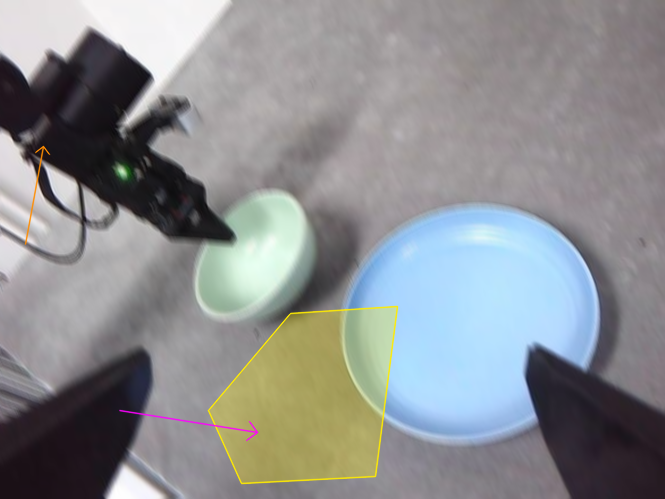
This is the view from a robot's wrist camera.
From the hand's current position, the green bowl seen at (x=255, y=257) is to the left.
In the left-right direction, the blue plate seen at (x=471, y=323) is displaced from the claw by 4.2 inches right.
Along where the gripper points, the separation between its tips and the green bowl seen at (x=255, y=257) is 15.1 inches.
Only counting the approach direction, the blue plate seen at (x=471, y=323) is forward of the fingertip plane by 10.0 inches.
